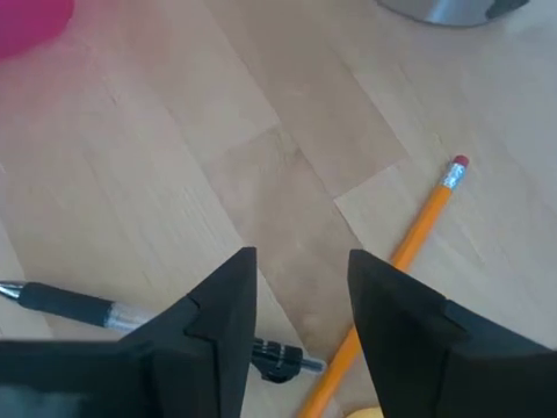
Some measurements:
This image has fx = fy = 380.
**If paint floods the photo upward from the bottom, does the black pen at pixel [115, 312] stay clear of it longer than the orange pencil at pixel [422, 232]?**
No.

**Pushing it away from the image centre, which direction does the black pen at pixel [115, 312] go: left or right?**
Left.

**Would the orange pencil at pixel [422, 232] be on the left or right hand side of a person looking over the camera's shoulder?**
Right.

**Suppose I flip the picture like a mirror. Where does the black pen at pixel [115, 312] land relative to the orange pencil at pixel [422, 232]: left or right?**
Right.

